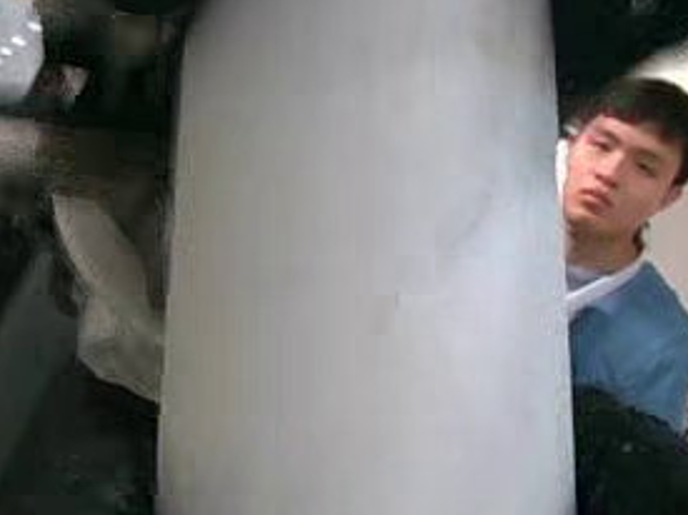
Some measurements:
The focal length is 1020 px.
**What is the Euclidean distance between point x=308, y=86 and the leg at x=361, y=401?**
approx. 2.6 centimetres

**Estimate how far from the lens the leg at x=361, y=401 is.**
approx. 7.7 centimetres

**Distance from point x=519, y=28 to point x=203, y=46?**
approx. 2.7 centimetres

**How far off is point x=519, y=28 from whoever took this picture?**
approx. 8.9 centimetres

